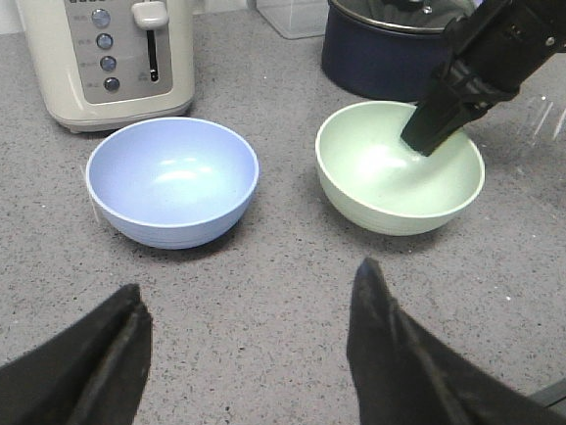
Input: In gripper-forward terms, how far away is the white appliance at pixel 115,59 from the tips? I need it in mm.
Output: 357mm
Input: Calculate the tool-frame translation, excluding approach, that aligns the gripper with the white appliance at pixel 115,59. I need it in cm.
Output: 12.3cm left, 5.0cm up
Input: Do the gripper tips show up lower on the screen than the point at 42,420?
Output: no
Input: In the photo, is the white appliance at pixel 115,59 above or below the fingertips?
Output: above
